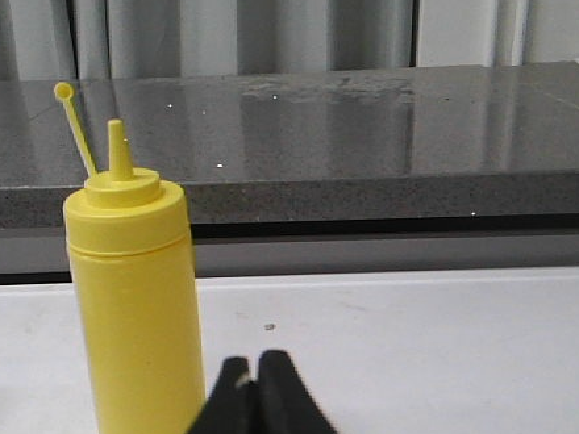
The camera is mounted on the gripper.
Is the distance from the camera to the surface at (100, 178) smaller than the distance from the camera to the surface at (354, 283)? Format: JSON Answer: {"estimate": true}
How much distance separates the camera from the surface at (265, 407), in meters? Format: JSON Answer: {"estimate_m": 0.092}
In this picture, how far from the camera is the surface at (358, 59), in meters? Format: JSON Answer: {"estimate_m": 1.179}
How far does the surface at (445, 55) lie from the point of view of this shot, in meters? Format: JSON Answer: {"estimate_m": 1.121}
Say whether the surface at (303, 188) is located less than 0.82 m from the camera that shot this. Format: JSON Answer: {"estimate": true}
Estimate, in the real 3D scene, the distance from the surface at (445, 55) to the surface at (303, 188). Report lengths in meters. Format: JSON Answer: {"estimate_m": 0.658}
